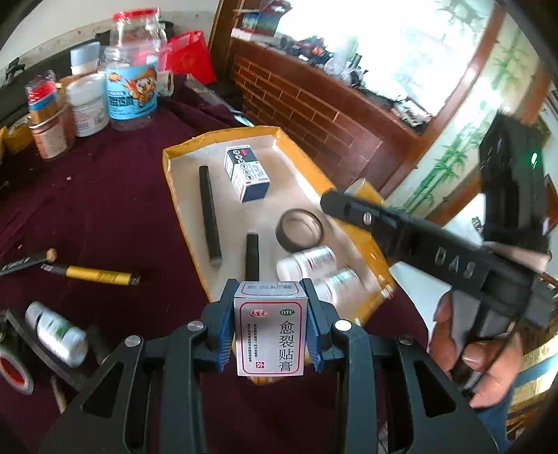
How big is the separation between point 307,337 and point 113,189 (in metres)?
0.288

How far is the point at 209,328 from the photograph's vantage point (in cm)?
7.7

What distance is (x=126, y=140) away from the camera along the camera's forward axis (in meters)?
0.286

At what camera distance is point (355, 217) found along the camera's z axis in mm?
122

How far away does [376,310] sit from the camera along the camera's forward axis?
24.8 cm

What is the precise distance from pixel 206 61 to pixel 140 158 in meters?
0.932

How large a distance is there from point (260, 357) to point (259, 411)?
126 millimetres

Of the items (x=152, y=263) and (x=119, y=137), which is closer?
(x=152, y=263)

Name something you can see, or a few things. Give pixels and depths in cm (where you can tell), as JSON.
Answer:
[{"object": "red-cored tape roll", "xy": [12, 370]}, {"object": "white cardboard medicine box", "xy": [270, 330], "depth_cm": 9.2}, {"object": "yellow-rimmed white tray", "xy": [181, 196]}]

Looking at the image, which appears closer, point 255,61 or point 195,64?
point 195,64

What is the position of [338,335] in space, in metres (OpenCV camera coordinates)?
(0.027, 0.041, 0.073)

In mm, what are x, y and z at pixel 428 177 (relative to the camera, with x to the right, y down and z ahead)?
(675, -218, 702)

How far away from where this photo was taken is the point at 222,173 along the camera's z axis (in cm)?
29.2

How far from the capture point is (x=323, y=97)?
72.6 centimetres

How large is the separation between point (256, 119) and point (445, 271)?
114.4 centimetres

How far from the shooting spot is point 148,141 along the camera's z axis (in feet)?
0.974

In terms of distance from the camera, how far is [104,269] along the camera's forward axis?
179 mm

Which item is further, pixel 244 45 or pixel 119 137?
pixel 244 45
